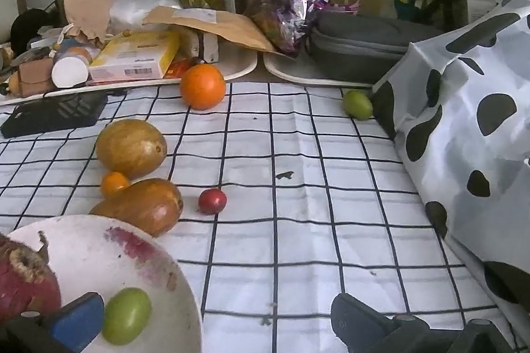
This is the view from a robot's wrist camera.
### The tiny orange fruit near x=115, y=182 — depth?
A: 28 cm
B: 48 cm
A

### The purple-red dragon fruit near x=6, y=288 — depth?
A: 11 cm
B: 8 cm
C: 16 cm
C

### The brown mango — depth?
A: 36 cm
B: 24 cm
B

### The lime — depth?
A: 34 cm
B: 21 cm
A

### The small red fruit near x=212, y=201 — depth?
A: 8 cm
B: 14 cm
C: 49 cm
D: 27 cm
D

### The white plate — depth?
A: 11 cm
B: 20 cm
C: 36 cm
B

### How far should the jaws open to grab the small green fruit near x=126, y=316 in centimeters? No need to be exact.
3 cm

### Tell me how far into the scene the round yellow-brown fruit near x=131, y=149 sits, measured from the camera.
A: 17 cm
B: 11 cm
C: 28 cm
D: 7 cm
C

